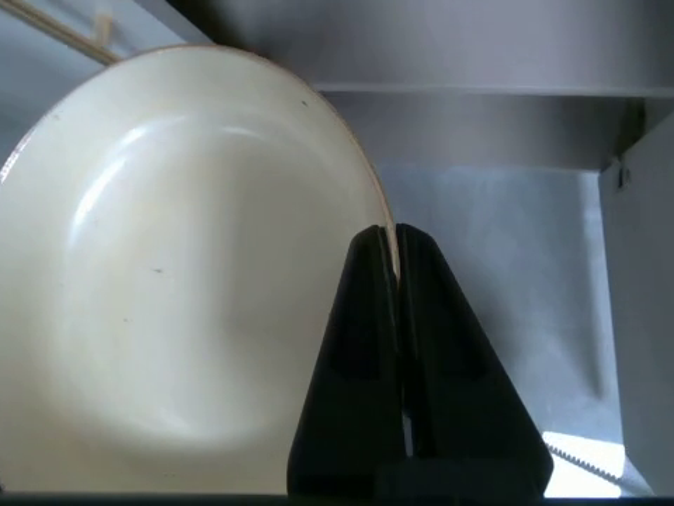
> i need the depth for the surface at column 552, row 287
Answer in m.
It's about 0.774 meters away.
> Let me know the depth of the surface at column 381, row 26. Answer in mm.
The camera is 450 millimeters from the surface at column 381, row 26.
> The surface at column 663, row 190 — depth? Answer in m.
The camera is 0.434 meters from the surface at column 663, row 190.
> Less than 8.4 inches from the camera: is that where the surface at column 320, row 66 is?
Nope
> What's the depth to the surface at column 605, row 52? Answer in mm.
388 millimeters or so.
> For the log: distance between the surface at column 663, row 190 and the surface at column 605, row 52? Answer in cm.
Roughly 14.9 centimeters in a straight line.
